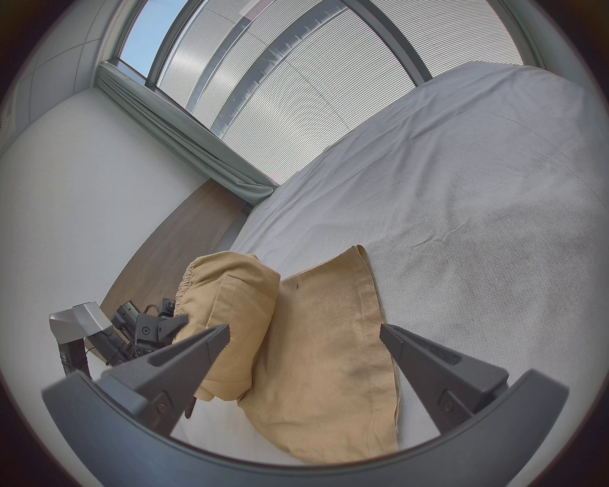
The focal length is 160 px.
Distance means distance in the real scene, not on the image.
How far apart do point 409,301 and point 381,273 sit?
5.3 centimetres

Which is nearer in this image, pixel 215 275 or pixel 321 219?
pixel 215 275

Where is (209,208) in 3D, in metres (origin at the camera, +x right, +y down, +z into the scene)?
(-0.727, -0.278, 1.149)

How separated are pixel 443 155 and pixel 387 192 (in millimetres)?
133

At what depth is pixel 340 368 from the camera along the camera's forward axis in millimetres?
156

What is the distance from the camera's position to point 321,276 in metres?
0.268

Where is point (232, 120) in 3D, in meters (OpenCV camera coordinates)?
(-0.522, -0.908, 0.974)

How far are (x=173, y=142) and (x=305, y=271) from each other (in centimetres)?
152.1

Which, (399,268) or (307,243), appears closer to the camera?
(399,268)

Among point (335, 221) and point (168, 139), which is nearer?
point (335, 221)

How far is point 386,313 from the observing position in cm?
16.0

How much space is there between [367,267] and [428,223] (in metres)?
0.100

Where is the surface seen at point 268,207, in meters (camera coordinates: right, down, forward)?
(-0.217, -0.225, 0.992)

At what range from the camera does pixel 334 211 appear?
37.9cm

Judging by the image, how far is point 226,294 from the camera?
18.7 centimetres

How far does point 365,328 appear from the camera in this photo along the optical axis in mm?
167

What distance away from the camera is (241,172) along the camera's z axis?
119.0 cm

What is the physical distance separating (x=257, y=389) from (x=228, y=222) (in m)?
1.212

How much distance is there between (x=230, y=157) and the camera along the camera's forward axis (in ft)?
3.620

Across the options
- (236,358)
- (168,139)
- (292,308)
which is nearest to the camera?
(236,358)

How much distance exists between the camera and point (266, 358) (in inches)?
9.58

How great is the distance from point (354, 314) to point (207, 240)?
3.739 feet

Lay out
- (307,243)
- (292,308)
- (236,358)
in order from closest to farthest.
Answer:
(236,358) → (292,308) → (307,243)
